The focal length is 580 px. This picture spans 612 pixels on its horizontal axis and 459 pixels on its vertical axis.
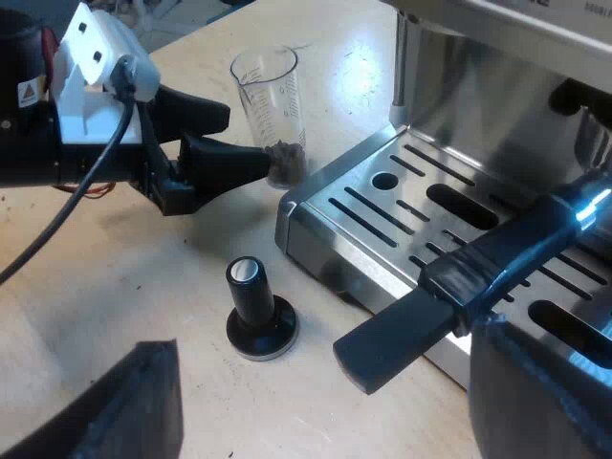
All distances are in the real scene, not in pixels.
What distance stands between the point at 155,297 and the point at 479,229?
0.246 metres

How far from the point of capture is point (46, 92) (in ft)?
1.184

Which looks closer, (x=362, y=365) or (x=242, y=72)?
(x=362, y=365)

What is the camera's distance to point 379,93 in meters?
0.599

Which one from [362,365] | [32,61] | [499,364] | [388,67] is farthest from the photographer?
[388,67]

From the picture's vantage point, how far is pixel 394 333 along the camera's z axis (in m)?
0.224

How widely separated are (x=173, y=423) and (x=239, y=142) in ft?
1.591

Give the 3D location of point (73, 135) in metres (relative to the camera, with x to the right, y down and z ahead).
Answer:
(-0.151, -0.066, 0.368)

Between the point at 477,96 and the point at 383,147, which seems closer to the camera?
the point at 477,96

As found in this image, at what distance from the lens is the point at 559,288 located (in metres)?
0.351

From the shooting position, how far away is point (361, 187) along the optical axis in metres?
0.426

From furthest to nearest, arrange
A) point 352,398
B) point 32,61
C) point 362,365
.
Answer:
point 352,398
point 32,61
point 362,365

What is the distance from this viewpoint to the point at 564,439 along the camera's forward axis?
0.260 ft

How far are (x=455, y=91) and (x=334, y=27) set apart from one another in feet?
1.101

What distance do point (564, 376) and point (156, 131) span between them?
16.83 inches

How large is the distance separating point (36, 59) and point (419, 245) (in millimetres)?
257

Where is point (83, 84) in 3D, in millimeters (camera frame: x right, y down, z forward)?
(-141, -95, 359)

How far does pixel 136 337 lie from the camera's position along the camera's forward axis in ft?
1.408

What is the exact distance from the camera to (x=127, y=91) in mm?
336

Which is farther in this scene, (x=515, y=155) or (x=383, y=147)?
(x=383, y=147)

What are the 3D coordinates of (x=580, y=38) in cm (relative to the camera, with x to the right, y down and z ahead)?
(8.6, -6.5, 19.1)

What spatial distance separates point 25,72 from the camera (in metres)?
0.335

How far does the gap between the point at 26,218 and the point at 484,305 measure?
44.3cm
